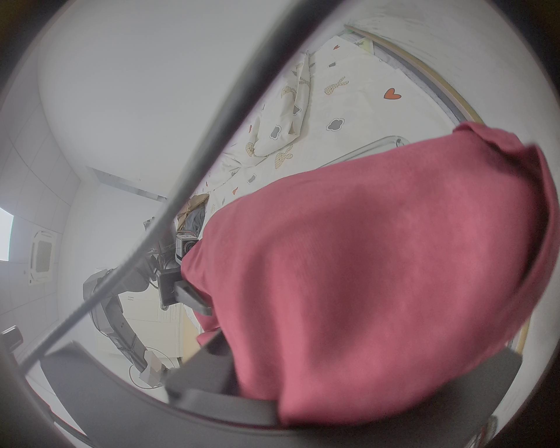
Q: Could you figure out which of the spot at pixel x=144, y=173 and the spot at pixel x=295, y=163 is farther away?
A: spot at pixel x=144, y=173
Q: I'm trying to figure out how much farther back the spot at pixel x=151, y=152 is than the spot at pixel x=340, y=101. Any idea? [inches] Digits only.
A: 37.4
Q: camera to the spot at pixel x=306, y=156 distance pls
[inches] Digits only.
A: 14.0
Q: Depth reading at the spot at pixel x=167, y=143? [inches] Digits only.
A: 46.1
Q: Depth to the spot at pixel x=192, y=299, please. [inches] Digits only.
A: 6.1
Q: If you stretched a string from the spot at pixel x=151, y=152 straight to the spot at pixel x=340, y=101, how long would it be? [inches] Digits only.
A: 75.0
